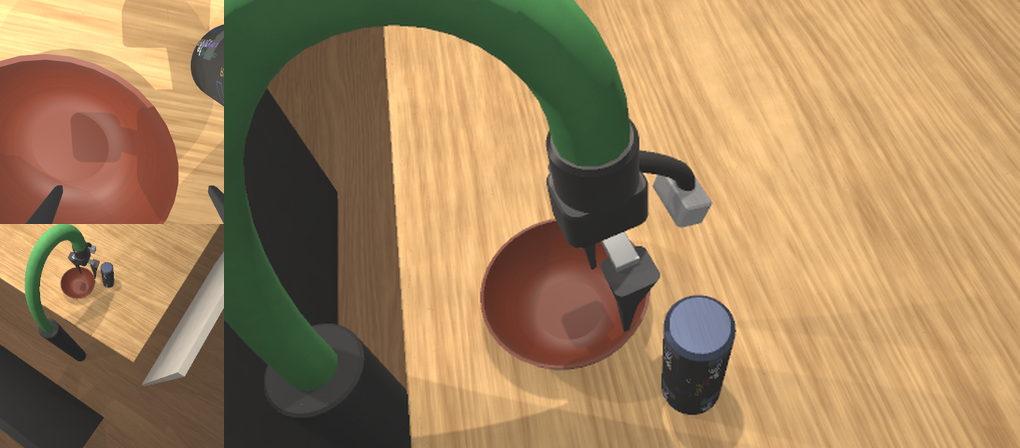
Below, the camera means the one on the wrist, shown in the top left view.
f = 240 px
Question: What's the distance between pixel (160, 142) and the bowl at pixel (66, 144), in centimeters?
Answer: 8.0 cm

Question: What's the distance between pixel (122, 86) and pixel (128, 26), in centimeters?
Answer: 5.6 cm

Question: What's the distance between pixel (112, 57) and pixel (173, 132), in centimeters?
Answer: 7.8 cm

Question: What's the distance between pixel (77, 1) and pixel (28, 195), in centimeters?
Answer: 15.6 cm

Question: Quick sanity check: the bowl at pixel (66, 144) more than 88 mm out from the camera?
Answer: Yes

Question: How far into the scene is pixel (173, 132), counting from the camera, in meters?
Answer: 0.189 m

